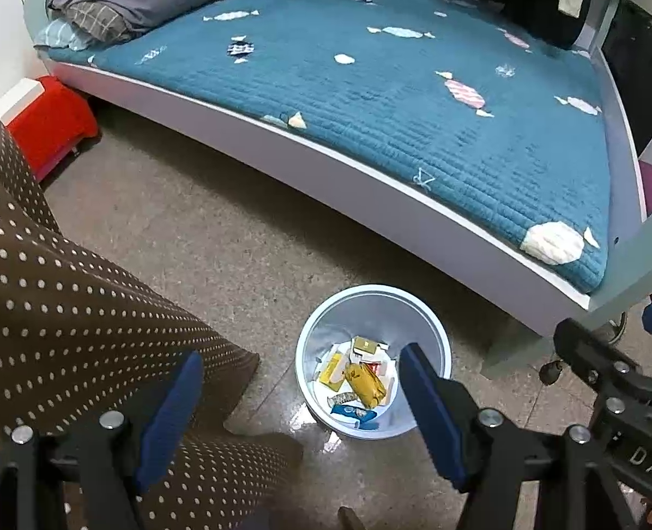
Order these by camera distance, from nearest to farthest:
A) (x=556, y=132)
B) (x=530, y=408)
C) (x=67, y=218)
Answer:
(x=556, y=132)
(x=530, y=408)
(x=67, y=218)

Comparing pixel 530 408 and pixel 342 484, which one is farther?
pixel 530 408

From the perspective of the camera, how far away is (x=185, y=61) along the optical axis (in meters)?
0.621

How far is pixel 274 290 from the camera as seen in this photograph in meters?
0.820

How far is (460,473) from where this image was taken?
2.41 inches

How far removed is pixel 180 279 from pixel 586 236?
2.908 ft

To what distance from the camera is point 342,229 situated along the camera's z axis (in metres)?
0.906

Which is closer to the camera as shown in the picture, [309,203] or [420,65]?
[420,65]

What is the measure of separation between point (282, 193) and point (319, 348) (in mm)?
495

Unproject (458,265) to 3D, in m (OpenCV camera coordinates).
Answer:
(0.214, 0.001, 0.513)

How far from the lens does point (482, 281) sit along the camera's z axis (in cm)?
50.2

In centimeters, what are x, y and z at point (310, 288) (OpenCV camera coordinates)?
(-3.8, 5.8, 82.7)

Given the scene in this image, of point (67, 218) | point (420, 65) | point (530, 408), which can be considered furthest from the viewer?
point (67, 218)

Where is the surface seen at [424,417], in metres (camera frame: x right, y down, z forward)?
(0.030, 0.045, 0.090)

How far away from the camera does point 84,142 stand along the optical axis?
1094 mm

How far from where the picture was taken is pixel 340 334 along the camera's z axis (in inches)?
27.16

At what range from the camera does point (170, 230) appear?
89.1 cm

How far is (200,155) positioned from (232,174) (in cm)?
16.1

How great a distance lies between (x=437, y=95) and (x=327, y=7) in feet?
1.780

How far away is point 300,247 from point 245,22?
658 mm

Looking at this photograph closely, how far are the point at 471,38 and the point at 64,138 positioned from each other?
4.702 feet

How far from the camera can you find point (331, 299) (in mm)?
533

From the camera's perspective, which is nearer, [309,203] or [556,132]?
[556,132]
